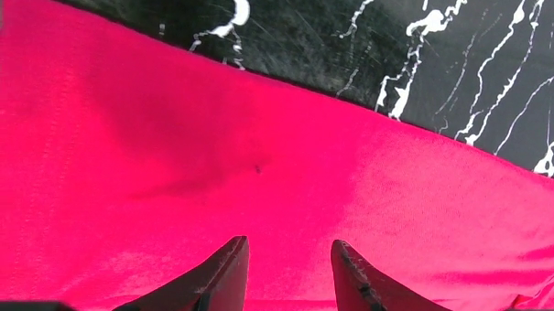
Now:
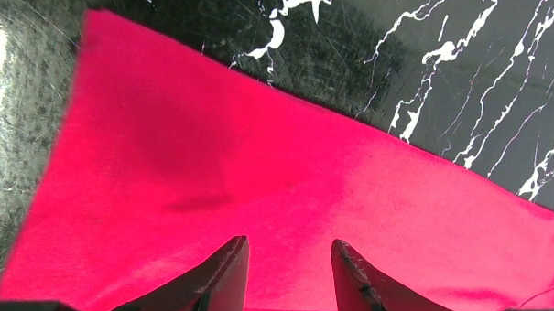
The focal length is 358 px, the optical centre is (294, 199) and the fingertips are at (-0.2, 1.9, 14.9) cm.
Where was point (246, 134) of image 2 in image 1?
[214, 119]
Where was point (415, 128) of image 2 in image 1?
[405, 106]
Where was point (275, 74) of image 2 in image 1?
[243, 52]
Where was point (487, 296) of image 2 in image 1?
[504, 279]
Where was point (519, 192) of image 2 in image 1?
[533, 172]
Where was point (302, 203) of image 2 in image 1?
[281, 187]
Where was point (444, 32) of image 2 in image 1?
[429, 0]
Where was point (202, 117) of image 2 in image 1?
[166, 100]
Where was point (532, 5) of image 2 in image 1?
out of view
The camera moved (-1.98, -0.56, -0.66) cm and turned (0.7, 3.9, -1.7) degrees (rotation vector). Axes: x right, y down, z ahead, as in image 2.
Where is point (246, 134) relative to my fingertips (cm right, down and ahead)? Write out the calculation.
In image 1: (214, 119)
Lens distortion: small
Corrected for the turn = (214, 119) rotated by (-0.7, -3.9, 1.7) degrees = (191, 119)
Parallax in x = 191 - 246 = -55 px
Pixels from centre = 191 - 294 = -103 px
Depth = (focal length * move right - pixels from centre * move ahead) / parallax = (358 * (-1.98) - (-103) * (-0.66)) / (-55) = (-708.84 - 67.98) / (-55) = -776.82 / (-55) = 14.1 cm
Right of the camera = (x - centre x) * depth / focal length = (246 - 294) * 14.1 / 358 = -1.9 cm
Down from the camera = (y - centre y) * depth / focal length = (134 - 199) * 14.1 / 358 = -2.6 cm
From the fingertips = (right, down, depth) - fingertips = (-1.9, -2.6, 14.1) - (-0.2, 1.9, 14.9) = (-1.7, -4.5, -0.8) cm
Between the fingers? no
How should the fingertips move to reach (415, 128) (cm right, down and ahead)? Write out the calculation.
In image 1: (405, 106)
Lens distortion: small
Corrected for the turn = (405, 106) rotated by (-0.7, -3.9, 1.7) degrees = (381, 115)
Parallax in x = 381 - 415 = -34 px
Pixels from centre = 381 - 294 = 87 px
Depth = (focal length * move right - pixels from centre * move ahead) / parallax = (358 * (-1.98) - 87 * (-0.66)) / (-34) = (-708.84 - (-57.42)) / (-34) = -651.42 / (-34) = 19.2 cm
Right of the camera = (x - centre x) * depth / focal length = (415 - 294) * 19.2 / 358 = 6.5 cm
Down from the camera = (y - centre y) * depth / focal length = (128 - 199) * 19.2 / 358 = -3.8 cm
From the fingertips = (right, down, depth) - fingertips = (6.5, -3.8, 19.2) - (-0.2, 1.9, 14.9) = (6.7, -5.7, 4.3) cm
Between the fingers? no
